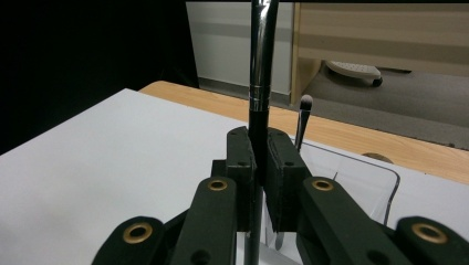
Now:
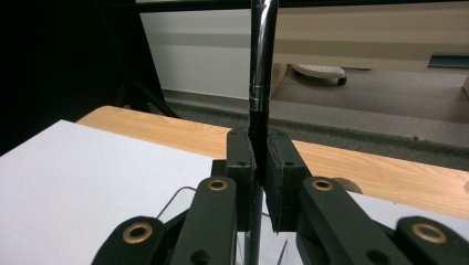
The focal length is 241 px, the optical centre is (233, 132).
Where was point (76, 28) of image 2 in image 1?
[128, 13]
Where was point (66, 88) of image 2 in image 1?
[115, 68]
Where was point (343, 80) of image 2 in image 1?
[378, 81]
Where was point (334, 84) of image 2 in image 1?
[368, 85]
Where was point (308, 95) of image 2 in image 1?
[340, 94]
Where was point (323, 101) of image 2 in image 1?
[355, 100]
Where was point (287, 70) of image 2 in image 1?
[320, 66]
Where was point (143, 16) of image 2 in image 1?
[188, 5]
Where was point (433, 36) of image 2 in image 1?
out of view
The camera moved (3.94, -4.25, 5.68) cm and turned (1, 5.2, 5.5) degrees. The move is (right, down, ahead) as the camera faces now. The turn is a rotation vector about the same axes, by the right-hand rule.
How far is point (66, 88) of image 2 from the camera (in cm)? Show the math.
Match in image 1: (115, 68)
Lens distortion: small
With the camera's turn undone = (115, 68) rotated by (-1, -5.2, -5.5) degrees = (81, 82)
Shift in x = 81 − 66 = 15 px
Pixels from centre = 81 − 233 = -152 px
Depth = (focal length × move right − pixels from centre × move ahead) ÷ shift = (241 × 3.94 − (-152) × 5.68) ÷ 15 = (949.54 − (-863.36)) ÷ 15 = 1812.9 ÷ 15 = 120.9 cm
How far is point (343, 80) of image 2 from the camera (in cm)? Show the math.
Match in image 1: (378, 81)
Lens distortion: small
With the camera's turn undone = (378, 81) rotated by (-1, -5.2, -5.5) degrees = (344, 76)
Shift in y = 76 − 80 = -4 px, too small to triangulate
Depth ≈ 167.8 cm
